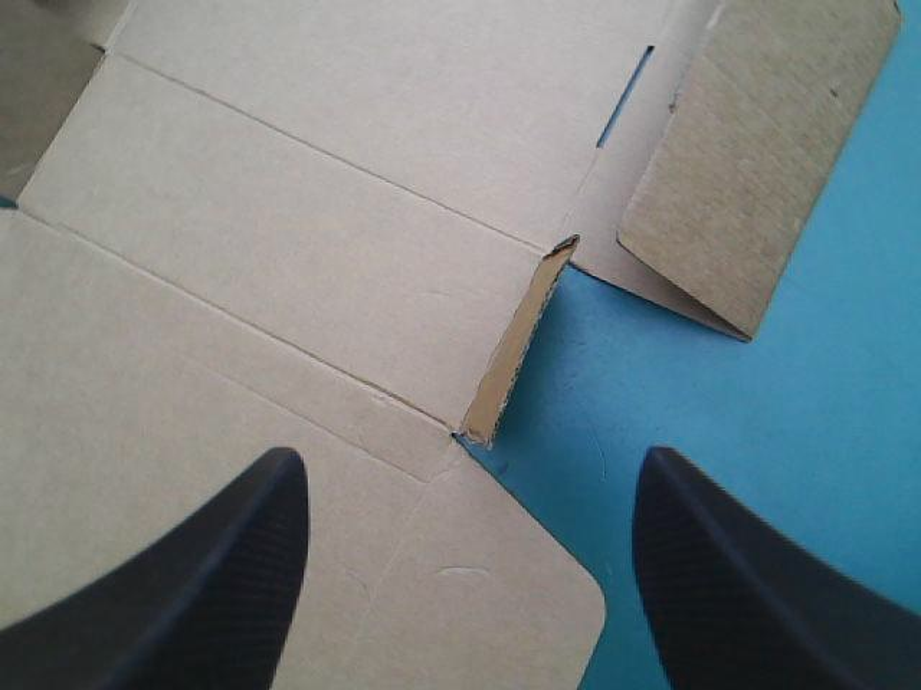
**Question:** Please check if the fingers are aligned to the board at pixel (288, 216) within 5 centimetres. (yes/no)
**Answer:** no

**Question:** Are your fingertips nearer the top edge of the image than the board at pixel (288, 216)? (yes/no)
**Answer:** no

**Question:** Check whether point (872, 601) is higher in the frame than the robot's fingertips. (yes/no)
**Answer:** no

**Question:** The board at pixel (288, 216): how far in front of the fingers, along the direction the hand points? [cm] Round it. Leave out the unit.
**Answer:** 27

